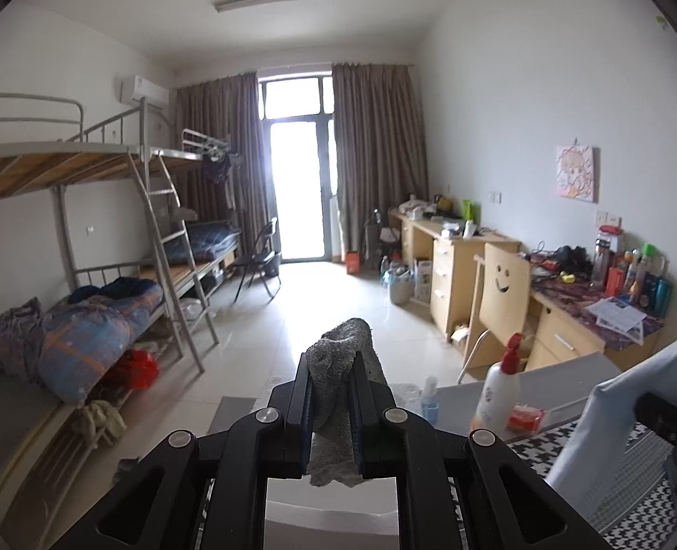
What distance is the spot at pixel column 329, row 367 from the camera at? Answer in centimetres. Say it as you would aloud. ten centimetres
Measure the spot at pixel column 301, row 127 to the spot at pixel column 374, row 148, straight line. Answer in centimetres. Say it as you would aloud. one hundred one centimetres
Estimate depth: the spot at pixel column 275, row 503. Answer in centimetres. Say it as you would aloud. sixteen centimetres
